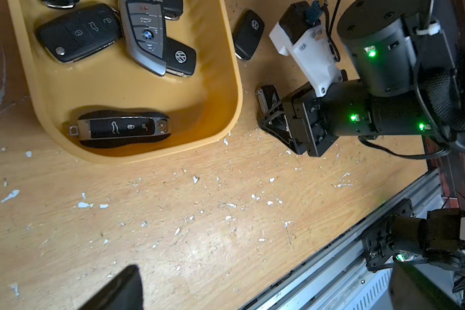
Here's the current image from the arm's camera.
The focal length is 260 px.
Prompt: If this image loads line by line from the bottom up, which of the chrome-trimmed car key near x=140, y=6 or the glossy black car key near x=105, y=128 appears on screen first?
A: the chrome-trimmed car key
B: the glossy black car key
Response: B

Prompt: Sliding a ruler held flat across the picture from its top edge downward, which of the chrome-trimmed car key near x=140, y=6 or the glossy black car key near x=105, y=128 does the ruler reach first?
A: the glossy black car key
B: the chrome-trimmed car key
Response: B

